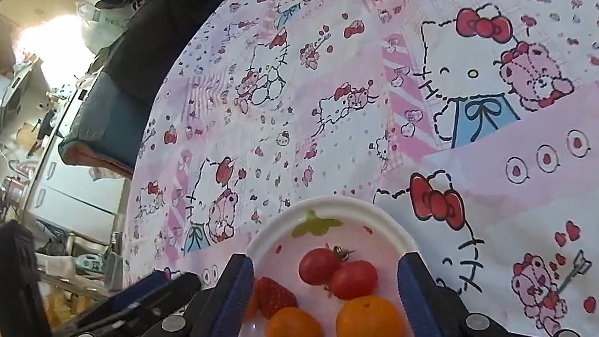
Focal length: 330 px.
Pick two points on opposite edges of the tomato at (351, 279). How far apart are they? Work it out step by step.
Physical span ~ 3.6 cm
Opposite edges: (329, 285), (377, 274)
Span in the image = sqrt((377 - 329)**2 + (285 - 274)**2) = 49 px
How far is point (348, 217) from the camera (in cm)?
25.1
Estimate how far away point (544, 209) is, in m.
0.158
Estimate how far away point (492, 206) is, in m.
0.180
